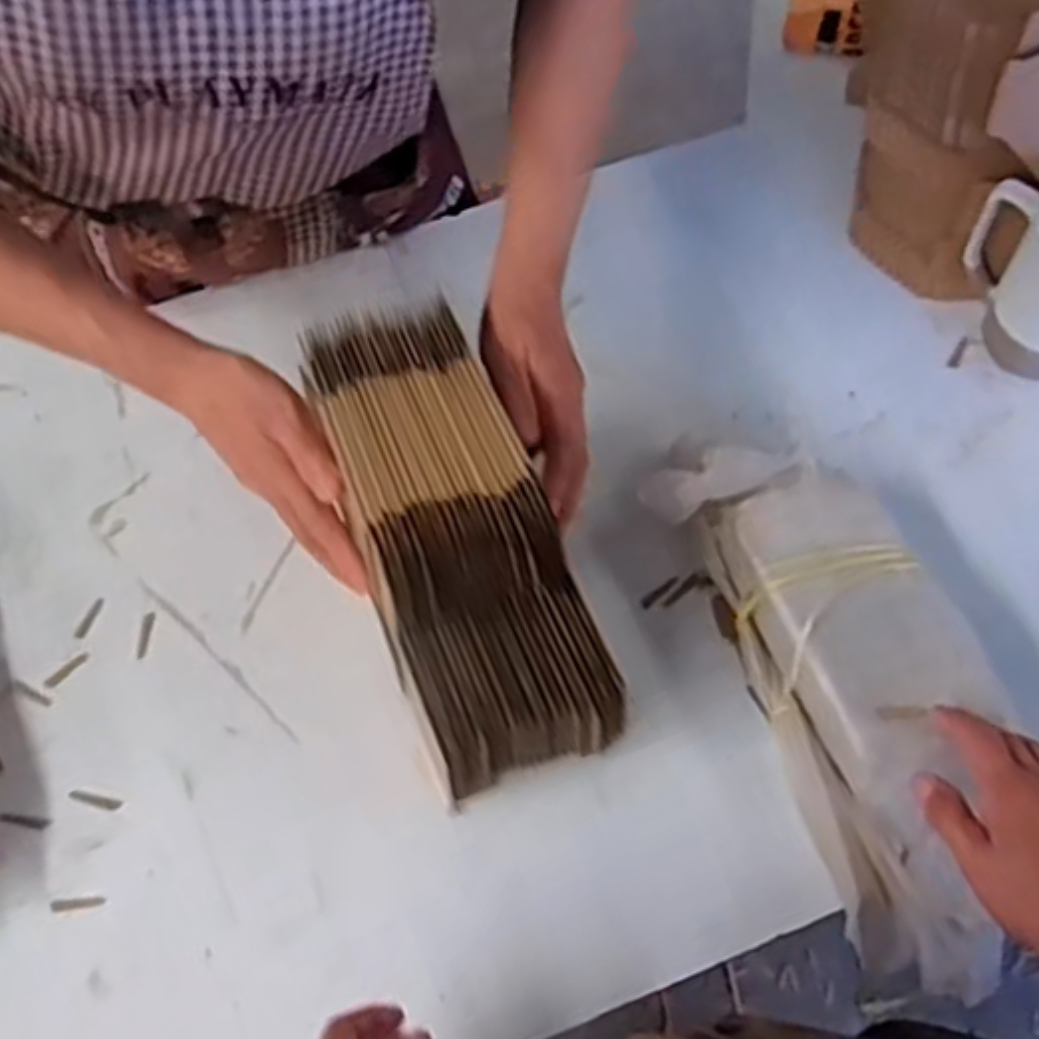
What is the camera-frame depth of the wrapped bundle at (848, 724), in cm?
71.6
